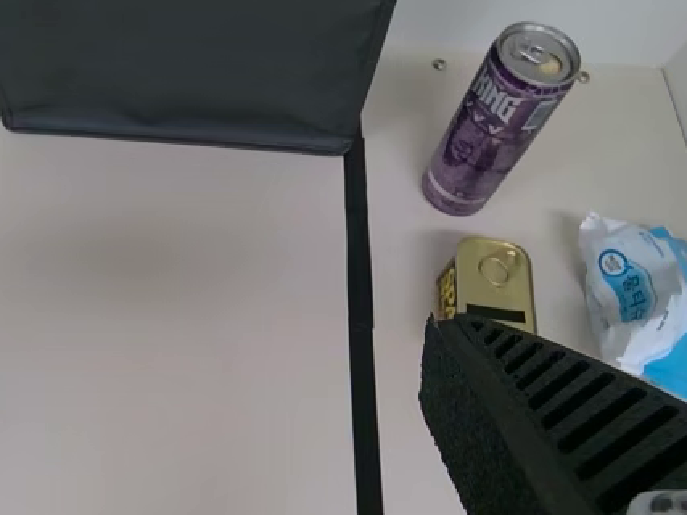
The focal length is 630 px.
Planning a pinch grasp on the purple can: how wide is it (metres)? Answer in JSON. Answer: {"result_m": 0.056}
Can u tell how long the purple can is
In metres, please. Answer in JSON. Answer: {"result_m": 0.155}
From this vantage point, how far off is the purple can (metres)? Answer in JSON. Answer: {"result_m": 0.416}
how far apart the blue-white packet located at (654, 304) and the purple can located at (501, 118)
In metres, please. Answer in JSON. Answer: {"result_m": 0.169}
